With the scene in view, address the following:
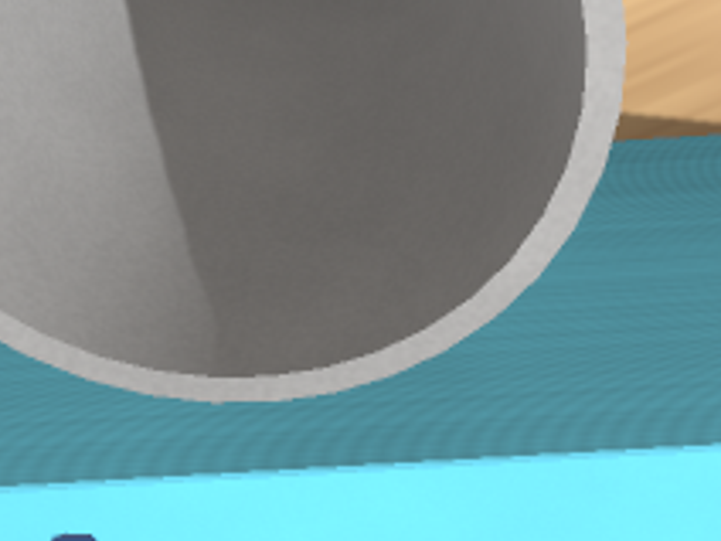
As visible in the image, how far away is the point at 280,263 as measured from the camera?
0.12m

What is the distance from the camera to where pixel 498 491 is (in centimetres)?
14.2

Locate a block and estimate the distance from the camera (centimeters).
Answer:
(460,488), 14.2 centimeters

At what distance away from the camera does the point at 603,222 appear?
0.592ft

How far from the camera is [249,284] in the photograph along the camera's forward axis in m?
0.11
